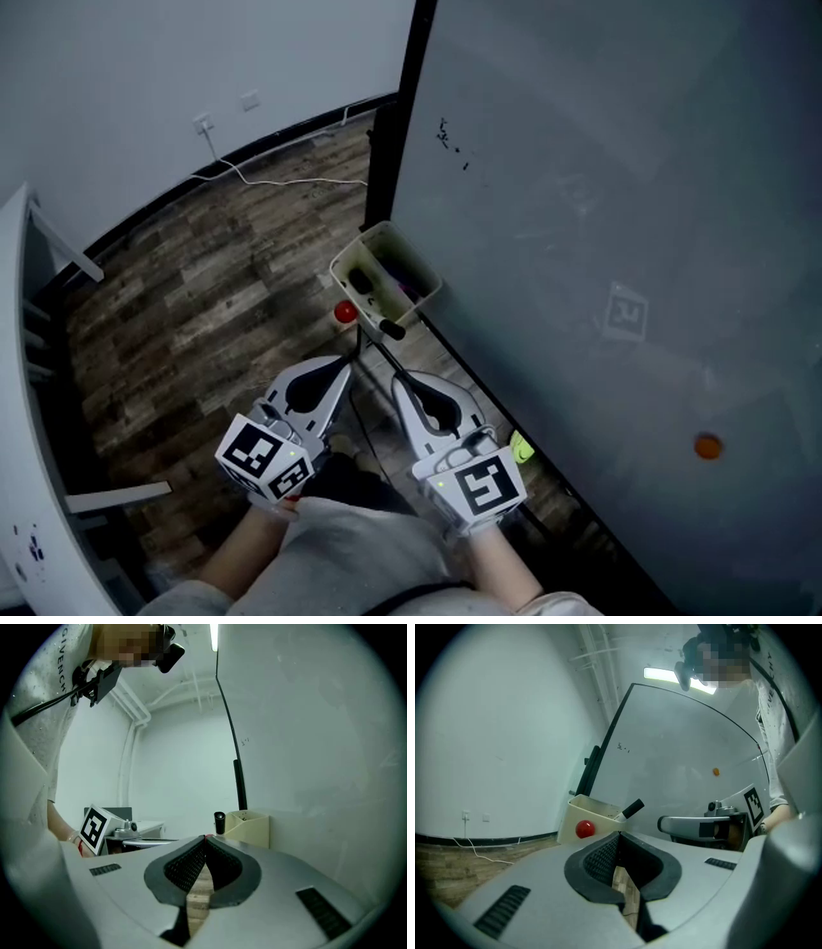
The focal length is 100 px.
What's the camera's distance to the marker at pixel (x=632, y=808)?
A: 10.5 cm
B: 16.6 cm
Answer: B: 16.6 cm
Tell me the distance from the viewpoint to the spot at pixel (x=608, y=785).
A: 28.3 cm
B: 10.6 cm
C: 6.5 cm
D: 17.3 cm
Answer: A: 28.3 cm
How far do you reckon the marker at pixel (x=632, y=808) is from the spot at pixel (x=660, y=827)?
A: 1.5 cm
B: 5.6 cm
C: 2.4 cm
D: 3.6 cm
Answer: B: 5.6 cm
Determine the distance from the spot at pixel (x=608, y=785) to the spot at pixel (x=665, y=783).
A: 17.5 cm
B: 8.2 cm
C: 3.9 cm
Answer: A: 17.5 cm
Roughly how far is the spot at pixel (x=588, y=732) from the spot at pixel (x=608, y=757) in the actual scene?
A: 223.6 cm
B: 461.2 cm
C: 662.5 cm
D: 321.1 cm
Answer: A: 223.6 cm
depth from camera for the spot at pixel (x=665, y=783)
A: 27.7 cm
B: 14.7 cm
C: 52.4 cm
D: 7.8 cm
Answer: A: 27.7 cm
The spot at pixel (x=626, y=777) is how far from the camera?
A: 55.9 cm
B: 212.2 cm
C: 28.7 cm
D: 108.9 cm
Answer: C: 28.7 cm
